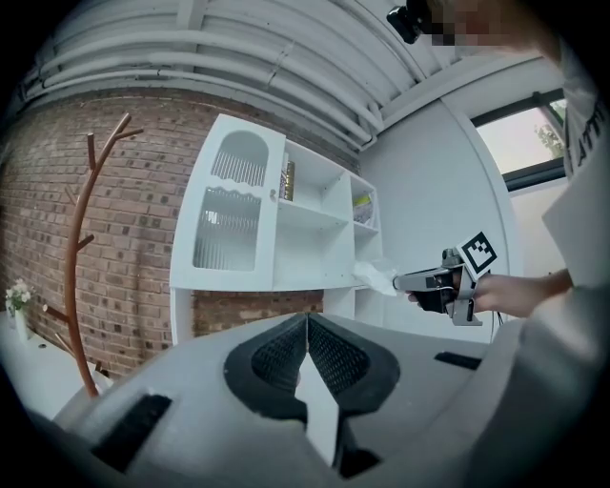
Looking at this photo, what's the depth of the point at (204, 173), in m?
0.368
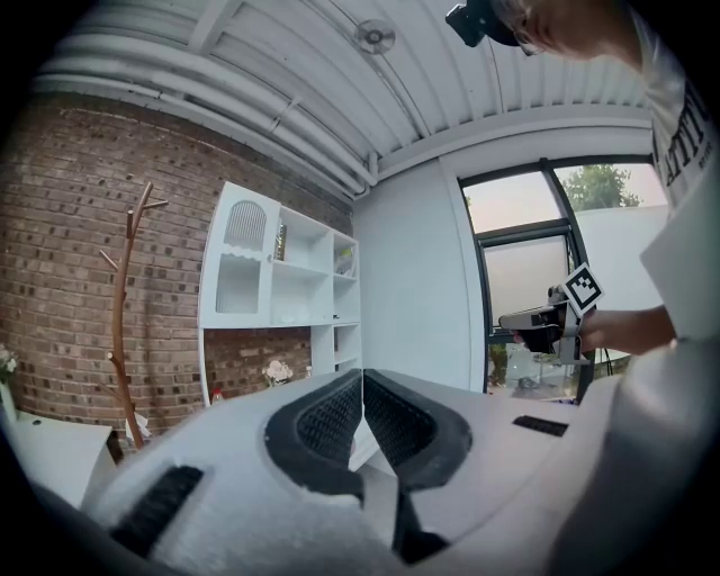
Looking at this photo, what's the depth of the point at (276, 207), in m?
0.792
